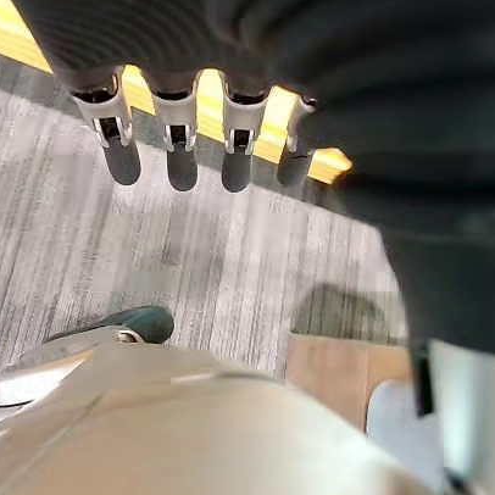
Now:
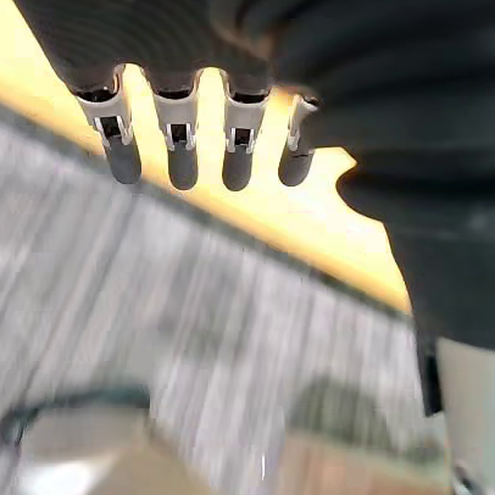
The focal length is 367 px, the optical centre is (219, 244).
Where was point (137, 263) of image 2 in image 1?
[134, 201]
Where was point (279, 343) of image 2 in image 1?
[278, 259]
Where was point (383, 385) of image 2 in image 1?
[380, 289]
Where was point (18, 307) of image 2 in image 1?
[32, 252]
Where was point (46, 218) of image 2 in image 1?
[41, 167]
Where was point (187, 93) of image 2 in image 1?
on the gripper
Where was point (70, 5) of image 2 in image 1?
on the gripper
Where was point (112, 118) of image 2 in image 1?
on the gripper
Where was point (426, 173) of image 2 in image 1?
on the gripper
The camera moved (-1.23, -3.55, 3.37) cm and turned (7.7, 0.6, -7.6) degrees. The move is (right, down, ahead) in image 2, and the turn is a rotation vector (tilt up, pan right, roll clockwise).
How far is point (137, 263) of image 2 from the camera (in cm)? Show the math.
In image 1: (134, 201)
Lens distortion: small
With the camera's turn undone = (134, 201) rotated by (-7.7, -0.6, 7.6) degrees = (134, 239)
Parallax in y = 239 - 263 = -24 px
Pixels from centre = 239 - 244 = -5 px
Depth = (focal length * move down - pixels from centre * move ahead) / parallax = (367 * (-3.55) - (-5) * 3.37) / (-24) = (-1302.85 - (-16.85)) / (-24) = -1286 / (-24) = 53.6 cm
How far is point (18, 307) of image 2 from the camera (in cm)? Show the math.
In image 1: (32, 252)
Lens distortion: small
With the camera's turn undone = (32, 252) rotated by (-7.7, -0.6, 7.6) degrees = (23, 276)
Parallax in y = 276 - 307 = -31 px
Pixels from centre = 276 - 244 = 32 px
Depth = (focal length * move down - pixels from centre * move ahead) / parallax = (367 * (-3.55) - 32 * 3.37) / (-31) = (-1302.85 - 107.84) / (-31) = -1410.69 / (-31) = 45.5 cm
